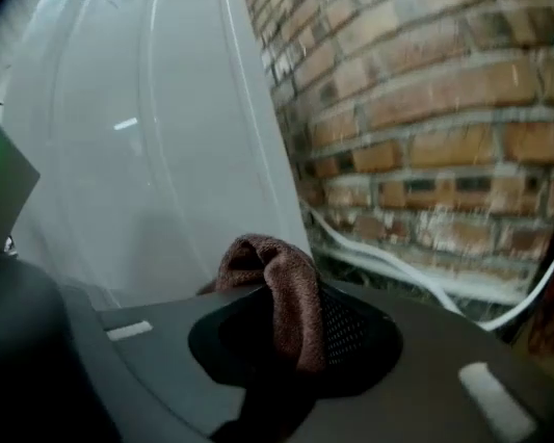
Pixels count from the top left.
### Is the separation between point (440,194) and the camera under 2 in?
Nope.

### Depth-wise, how much farther is point (315,75) than point (388,85) in inches?
3.1

### Is point (315,152) nearer to the camera than point (397,156), or the other way round?
point (397,156)

### What distance is point (406,81) from the camera at in inches?
4.3

### Tell me the distance from the viewpoint to point (399,196). (Unit: inches)
7.5

